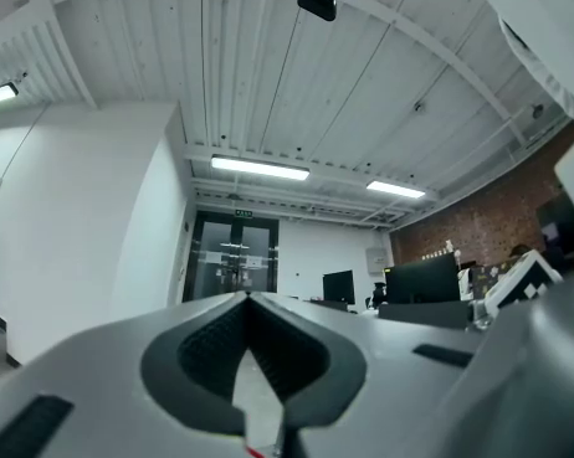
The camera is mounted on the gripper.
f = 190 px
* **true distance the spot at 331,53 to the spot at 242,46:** 2.4 ft.
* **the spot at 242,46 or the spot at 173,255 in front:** The spot at 242,46.
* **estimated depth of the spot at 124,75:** 3.3 ft.
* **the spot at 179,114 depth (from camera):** 5.2 ft.
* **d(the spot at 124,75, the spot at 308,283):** 14.7 ft.
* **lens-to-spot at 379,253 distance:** 16.0 ft.
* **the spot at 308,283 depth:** 13.2 ft.
